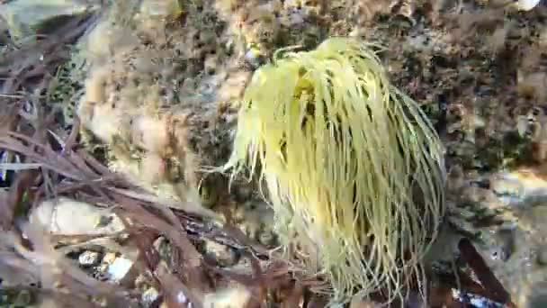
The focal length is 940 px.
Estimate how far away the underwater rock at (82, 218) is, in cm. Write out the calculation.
Opposite edges: (28, 218), (120, 218)
Real size ≈ 5.3 cm
Size in the image = 120 − 28 = 92 px
Distance from the camera = focal length × real size / size in the image = 940 × 5.3 / 92 = 54.2 cm
